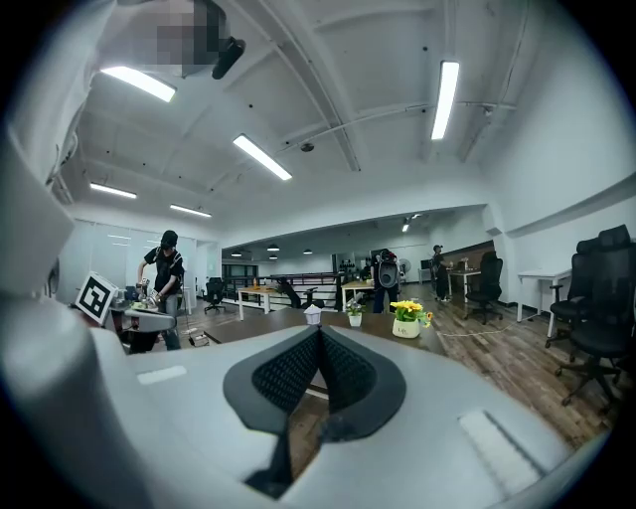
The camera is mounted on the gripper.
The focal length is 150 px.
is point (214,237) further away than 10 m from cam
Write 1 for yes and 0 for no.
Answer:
0
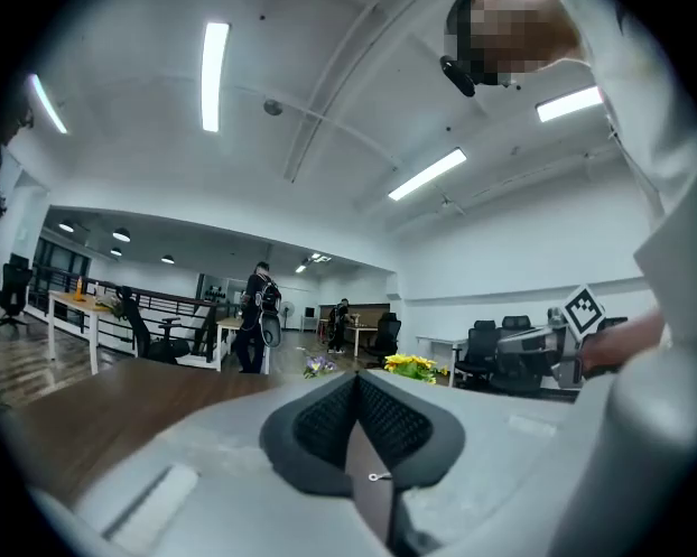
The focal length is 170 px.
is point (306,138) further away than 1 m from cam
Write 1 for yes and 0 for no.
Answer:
1
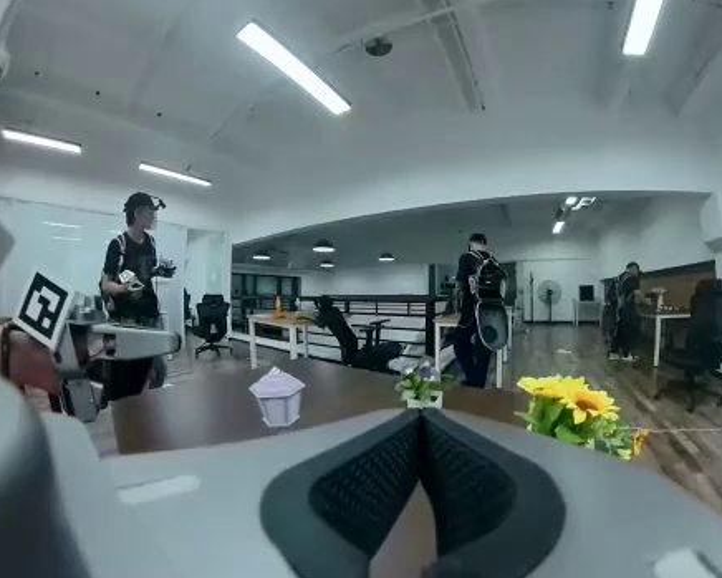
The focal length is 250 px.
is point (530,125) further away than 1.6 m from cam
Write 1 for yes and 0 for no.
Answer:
1
